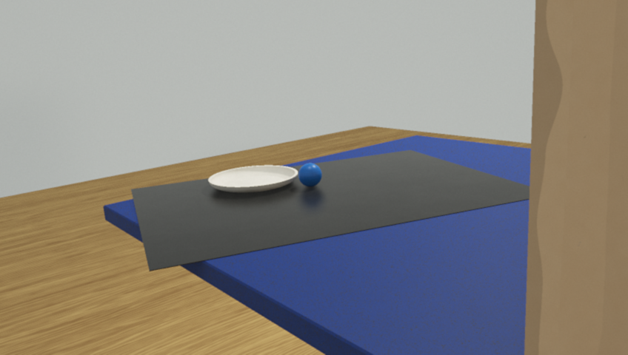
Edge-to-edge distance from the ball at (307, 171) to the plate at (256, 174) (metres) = 0.01
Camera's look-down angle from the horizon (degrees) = 14
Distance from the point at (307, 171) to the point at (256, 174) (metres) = 0.16
